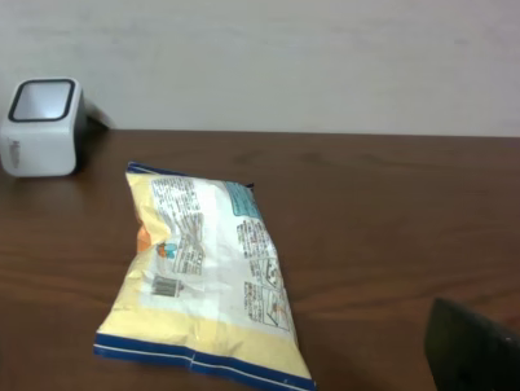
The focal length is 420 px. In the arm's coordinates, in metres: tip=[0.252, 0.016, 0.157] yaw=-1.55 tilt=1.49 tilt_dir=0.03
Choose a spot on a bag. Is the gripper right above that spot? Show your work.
Bag: pixel (201, 316)
Going straight down, the gripper lands: below the image
Error right in the image ≈ -0.004 m
Error up in the image ≈ 0.115 m
Image right, in the arm's axes = (cos(yaw), sin(yaw)) = (cos(-1.55), sin(-1.55)) = (0.021, -1.000)
Image up, in the arm's axes = (-sin(yaw), cos(yaw)) = (1.000, 0.021)
Move = error right * image right + error up * image up = -0.004 * (0.021, -1.000) + 0.115 * (1.000, 0.021) = (0.115, 0.006) m
New position = tip + move = (0.252, 0.016) + (0.115, 0.006) = (0.367, 0.022) m
Length of the move = sqrt(0.115^2 + 0.006^2) = 0.115 m
Lined up (within 0.02 m)? 0.115 >= 0.02, so no
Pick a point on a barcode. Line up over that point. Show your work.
Barcode: pixel (167, 285)
Going straight down, the gripper lands: below the image
Error right in the image ≈ -0.025 m
Error up in the image ≈ 0.140 m
Image right, in the arm's axes = (cos(yaw), sin(yaw)) = (cos(-1.55), sin(-1.55)) = (0.021, -1.000)
Image up, in the arm's axes = (-sin(yaw), cos(yaw)) = (1.000, 0.021)
Move = error right * image right + error up * image up = -0.025 * (0.021, -1.000) + 0.140 * (1.000, 0.021) = (0.139, 0.028) m
New position = tip + move = (0.252, 0.016) + (0.139, 0.028) = (0.391, 0.044) m
Length of the move = sqrt(0.139^2 + 0.028^2) = 0.142 m
Lined up before moving (within 0.02 m)? 0.142 >= 0.02, so no
